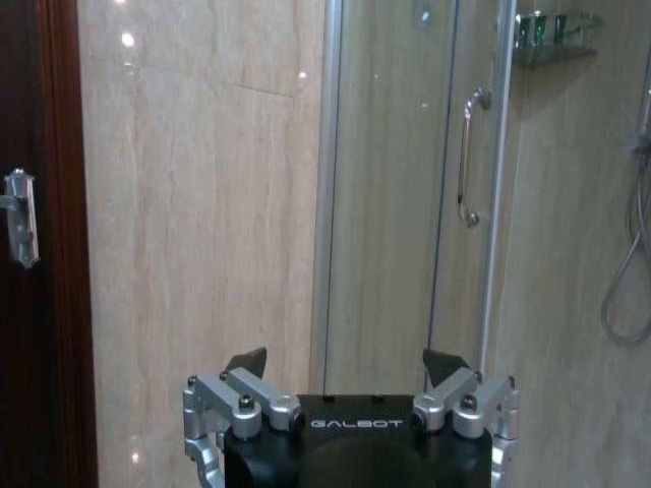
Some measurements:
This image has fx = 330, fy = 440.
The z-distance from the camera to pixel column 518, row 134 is 1215 mm.
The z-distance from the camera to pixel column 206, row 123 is 726 mm.
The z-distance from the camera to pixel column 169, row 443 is 782 mm.
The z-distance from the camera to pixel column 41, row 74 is 579 mm.
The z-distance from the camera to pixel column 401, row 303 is 664 mm.
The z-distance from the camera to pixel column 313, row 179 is 863 mm.
